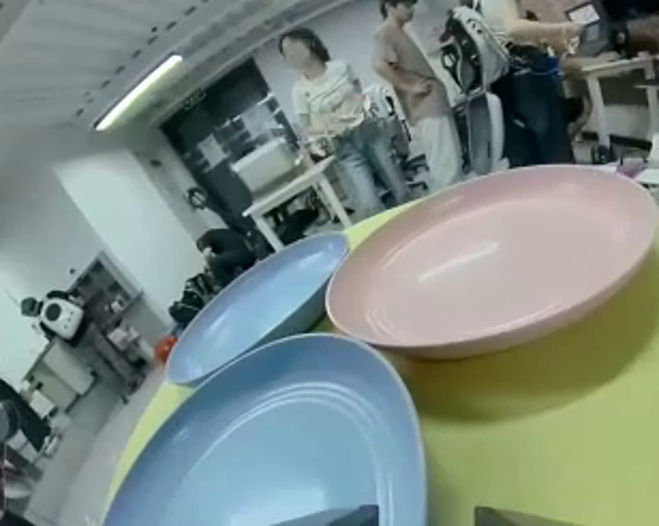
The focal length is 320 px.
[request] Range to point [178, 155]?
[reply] 545.3 centimeters
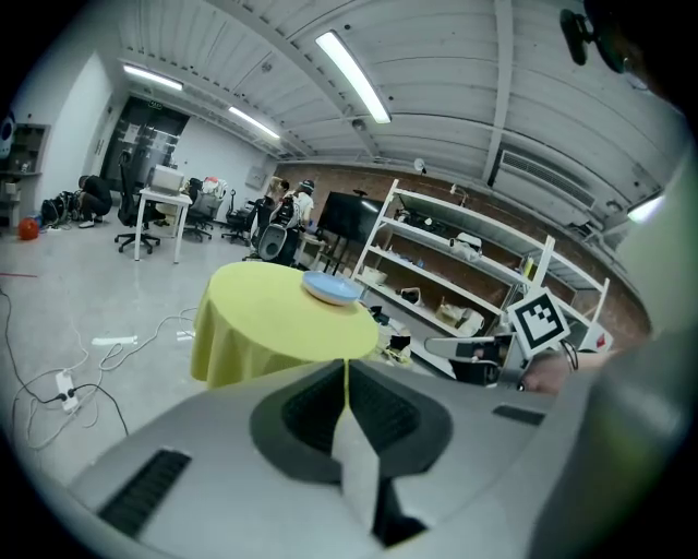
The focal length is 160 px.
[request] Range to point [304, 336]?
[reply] 37.9 centimeters
